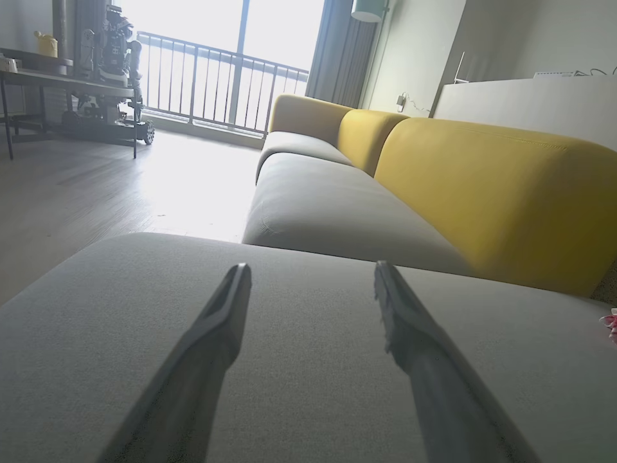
Query: Camera-to-spot at <524, 233> range?
Result: 0.72 meters
Query: Camera-to-spot at <56, 134> range?
Result: 2.27 meters
Query: Camera-to-spot at <124, 118> range?
Result: 2.47 meters
Query: Camera-to-spot at <139, 36> range?
Result: 3.08 meters
Query: Camera-to-spot at <475, 254> range?
Result: 0.82 meters
